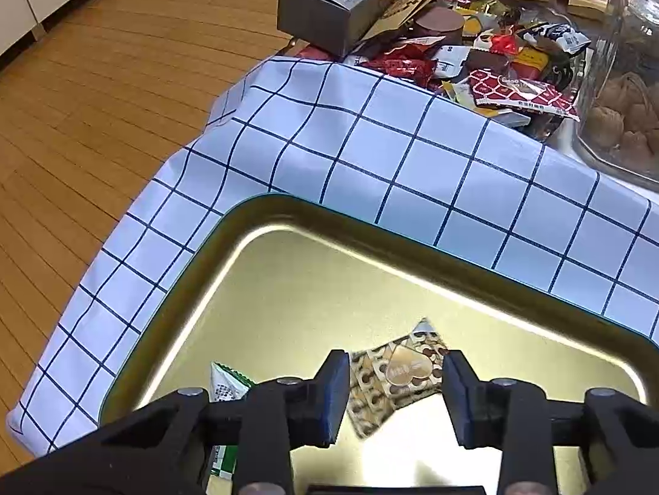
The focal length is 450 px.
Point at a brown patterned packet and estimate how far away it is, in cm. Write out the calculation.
Pixel: (397, 373)
Opposite edges: (374, 348), (410, 403)
Size in the image = √((410 − 374)² + (403 − 348)²) = 66 px
True size ≈ 3.7 cm
Distance = focal length × true size / size in the image = 450 × 3.7 / 66 = 25.2 cm
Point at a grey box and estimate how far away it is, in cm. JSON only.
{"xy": [330, 0], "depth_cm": 34.2}
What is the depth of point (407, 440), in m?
0.24
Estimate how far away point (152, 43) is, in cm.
100.4
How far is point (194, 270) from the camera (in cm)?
26.7
